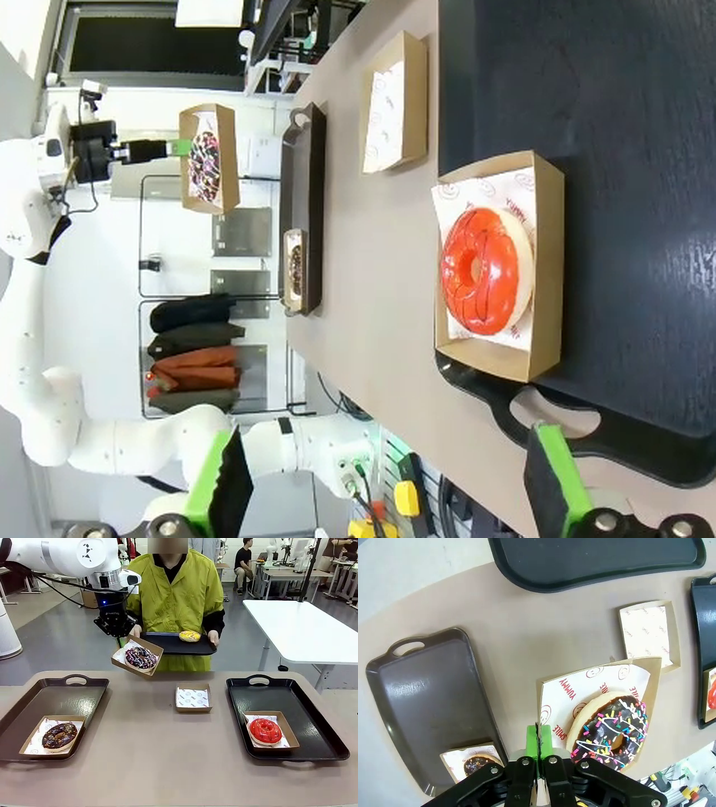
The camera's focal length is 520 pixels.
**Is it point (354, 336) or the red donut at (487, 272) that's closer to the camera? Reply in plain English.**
That would be the red donut at (487, 272).

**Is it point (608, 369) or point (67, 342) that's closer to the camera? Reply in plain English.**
That would be point (608, 369).

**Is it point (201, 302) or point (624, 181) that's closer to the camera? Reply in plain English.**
That would be point (624, 181).

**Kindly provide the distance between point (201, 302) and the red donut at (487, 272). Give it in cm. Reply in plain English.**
roughly 401 centimetres

